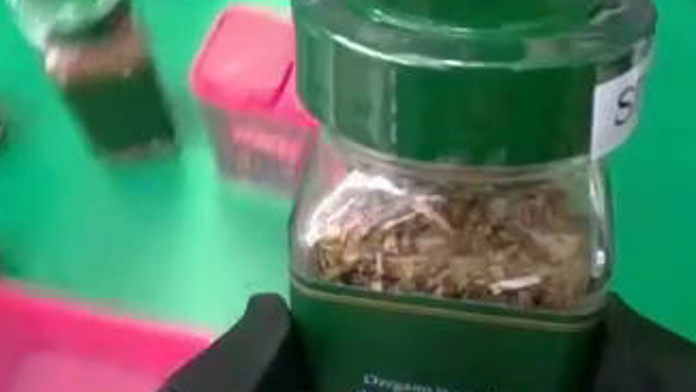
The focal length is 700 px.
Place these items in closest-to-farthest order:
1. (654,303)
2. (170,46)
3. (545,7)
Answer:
(545,7) → (654,303) → (170,46)

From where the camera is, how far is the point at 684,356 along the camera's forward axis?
78mm

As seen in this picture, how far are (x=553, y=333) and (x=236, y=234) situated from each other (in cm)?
27.4

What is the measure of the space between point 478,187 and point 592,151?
1.4cm

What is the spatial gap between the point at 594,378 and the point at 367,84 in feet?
0.160

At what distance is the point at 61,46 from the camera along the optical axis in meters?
0.276

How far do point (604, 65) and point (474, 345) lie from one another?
3.8 centimetres

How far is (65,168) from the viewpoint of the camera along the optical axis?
360mm

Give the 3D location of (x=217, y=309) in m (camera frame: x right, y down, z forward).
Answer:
(-0.062, 0.054, 0.330)

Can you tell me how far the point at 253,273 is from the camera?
338 millimetres

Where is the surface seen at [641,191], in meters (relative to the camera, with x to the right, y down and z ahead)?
(0.158, -0.002, 0.367)

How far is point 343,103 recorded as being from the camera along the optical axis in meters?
0.080

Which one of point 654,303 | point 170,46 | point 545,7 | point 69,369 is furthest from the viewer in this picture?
point 170,46

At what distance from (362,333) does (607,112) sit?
0.041 m

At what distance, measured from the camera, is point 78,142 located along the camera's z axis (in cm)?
36.7

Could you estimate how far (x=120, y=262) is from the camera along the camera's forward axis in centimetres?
33.8

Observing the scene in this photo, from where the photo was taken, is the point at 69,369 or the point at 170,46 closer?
the point at 69,369

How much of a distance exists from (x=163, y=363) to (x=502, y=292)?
0.235 metres

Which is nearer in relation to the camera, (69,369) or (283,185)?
(69,369)

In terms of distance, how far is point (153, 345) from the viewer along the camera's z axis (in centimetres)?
27.4

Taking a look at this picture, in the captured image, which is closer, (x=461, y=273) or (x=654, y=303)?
(x=461, y=273)

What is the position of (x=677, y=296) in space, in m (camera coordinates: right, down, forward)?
(0.166, 0.051, 0.342)

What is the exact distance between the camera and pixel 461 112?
7.4 centimetres
